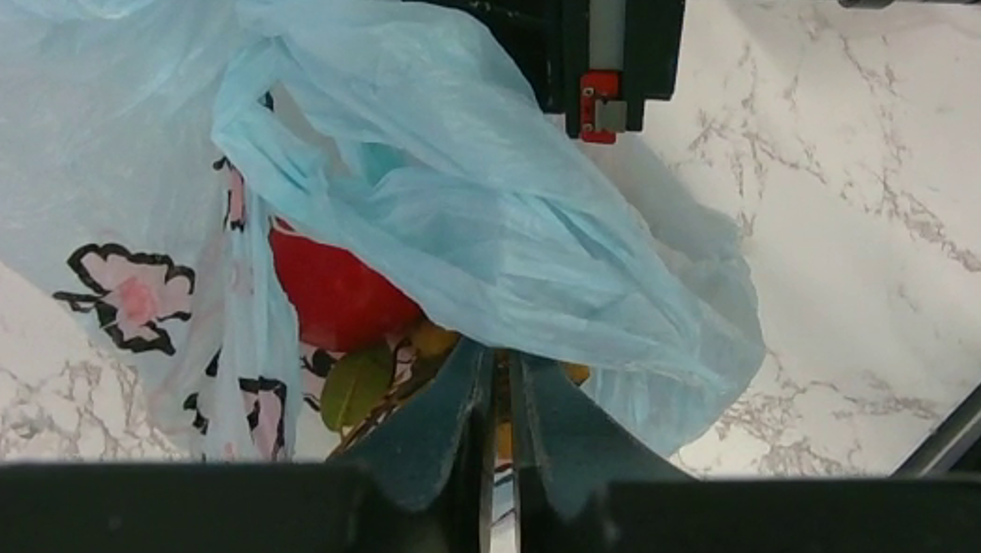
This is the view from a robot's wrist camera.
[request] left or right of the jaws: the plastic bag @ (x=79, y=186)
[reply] I'd say left.
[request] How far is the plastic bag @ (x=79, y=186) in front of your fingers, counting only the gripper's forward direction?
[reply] 2.2 in forward.
